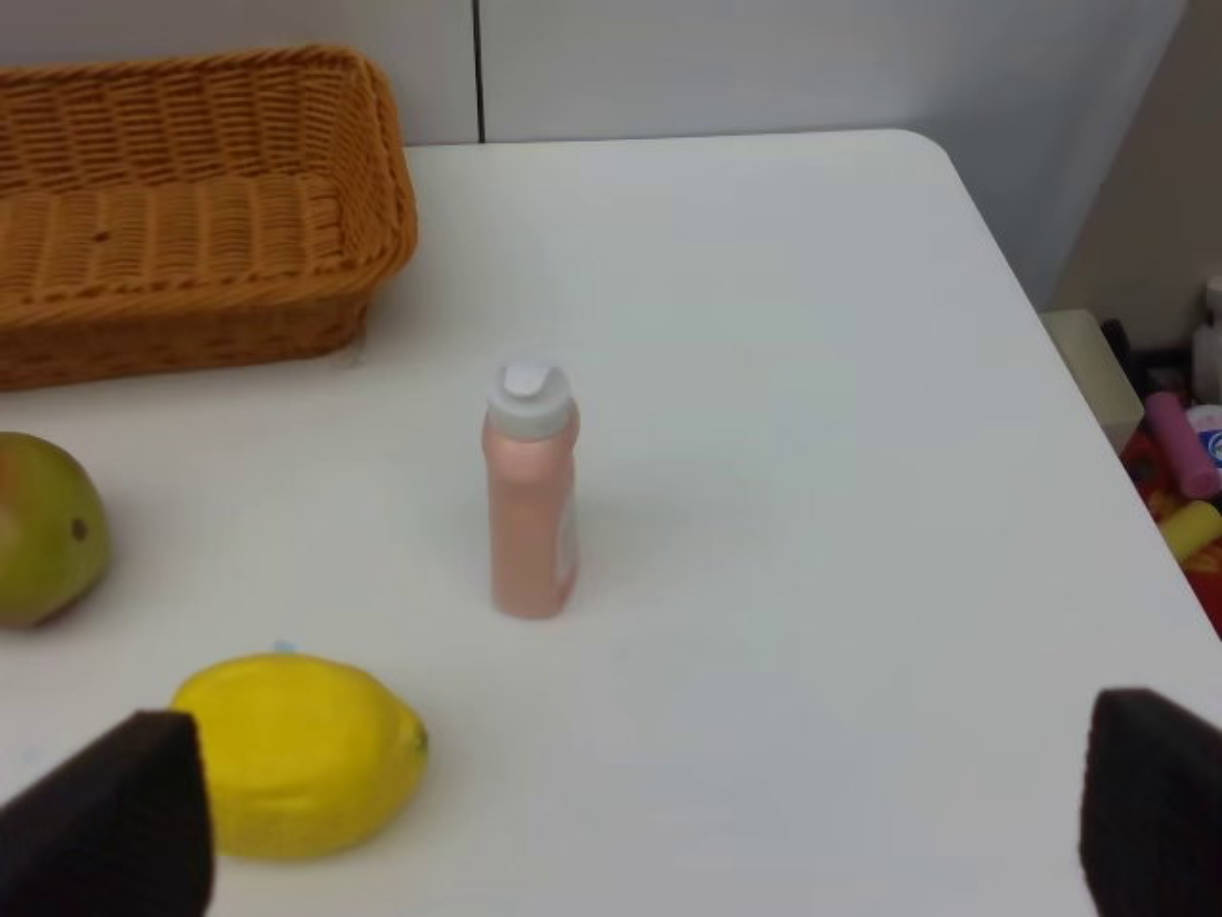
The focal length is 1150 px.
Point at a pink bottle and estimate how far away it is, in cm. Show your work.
Position in the image: (531, 493)
Edge pixels: (487, 490), (573, 490)
Size in pixels = 573 − 487 = 86 px
Real size ≈ 3.1 cm
Distance = focal length × real size ÷ size in pixels = 1150 × 3.1 ÷ 86 = 41.5 cm
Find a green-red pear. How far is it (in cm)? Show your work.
Position in the image: (42, 526)
Edge pixels: (55, 446), (55, 614)
Size in pixels = 614 − 446 = 168 px
Real size ≈ 6.1 cm
Distance = focal length × real size ÷ size in pixels = 1150 × 6.1 ÷ 168 = 41.8 cm
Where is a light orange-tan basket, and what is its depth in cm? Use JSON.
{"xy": [193, 213], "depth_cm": 60.7}
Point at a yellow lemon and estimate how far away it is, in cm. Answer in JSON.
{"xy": [308, 751], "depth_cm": 35.0}
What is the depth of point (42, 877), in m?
0.089
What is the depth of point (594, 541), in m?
0.475
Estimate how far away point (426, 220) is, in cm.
61.4
